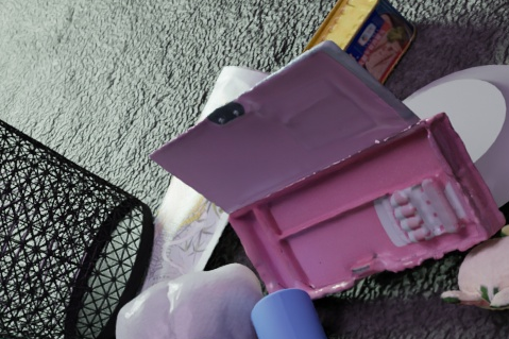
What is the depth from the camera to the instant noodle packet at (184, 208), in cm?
92.8
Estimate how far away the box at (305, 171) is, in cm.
69.8
